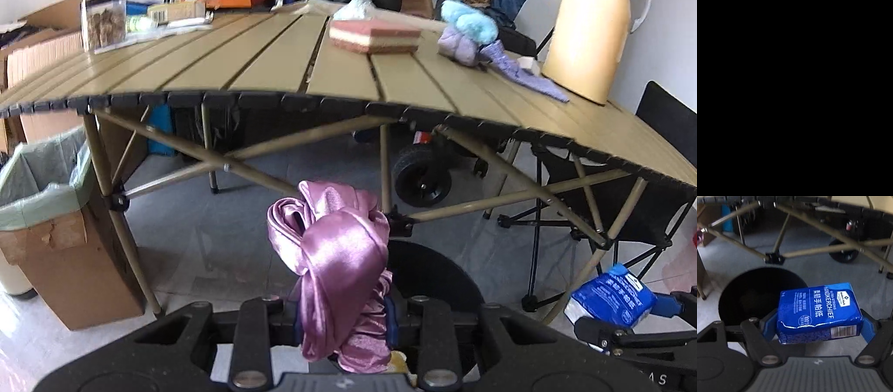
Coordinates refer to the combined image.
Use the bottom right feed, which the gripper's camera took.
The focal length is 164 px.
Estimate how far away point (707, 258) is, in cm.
84.6
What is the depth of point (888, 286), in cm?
79.7
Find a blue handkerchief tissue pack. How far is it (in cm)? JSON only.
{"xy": [819, 310], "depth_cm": 12.6}
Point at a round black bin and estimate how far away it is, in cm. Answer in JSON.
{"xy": [758, 292], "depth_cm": 45.4}
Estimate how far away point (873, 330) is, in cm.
10.0
